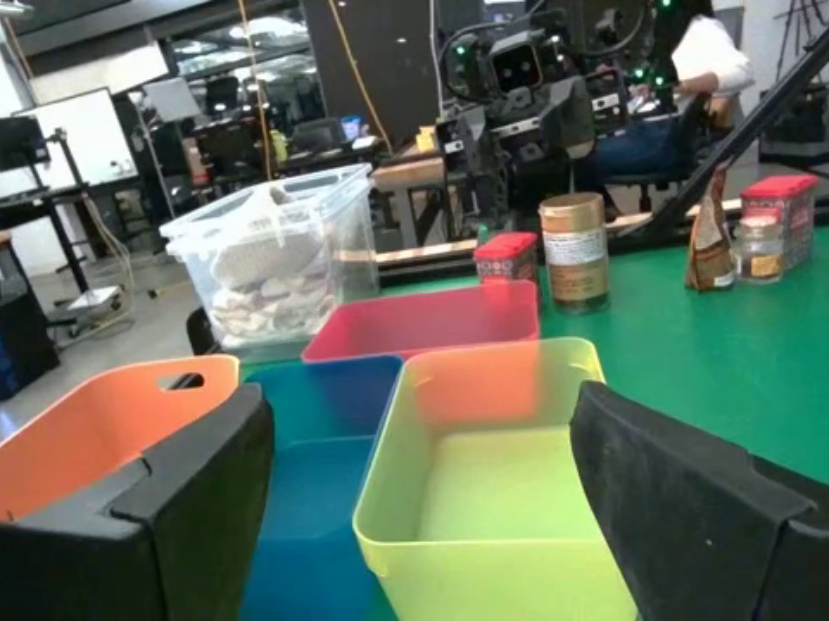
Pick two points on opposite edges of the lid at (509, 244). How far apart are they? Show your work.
Actual size: about 6.2 cm
Edge pixels: (478, 248), (534, 242)
Apparent size = sqrt((534 - 478)^2 + (248 - 242)^2) = 56 px
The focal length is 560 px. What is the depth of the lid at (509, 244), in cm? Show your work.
Depth = focal length * actual size / apparent size = 560 * 6.2 / 56 = 62.0 cm
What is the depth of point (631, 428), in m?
0.08
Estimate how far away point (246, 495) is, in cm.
8.6
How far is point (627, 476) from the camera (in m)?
0.09
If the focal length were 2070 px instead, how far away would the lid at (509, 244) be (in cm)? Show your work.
Depth = focal length * actual size / apparent size = 2070 * 6.2 / 56 = 229.2 cm
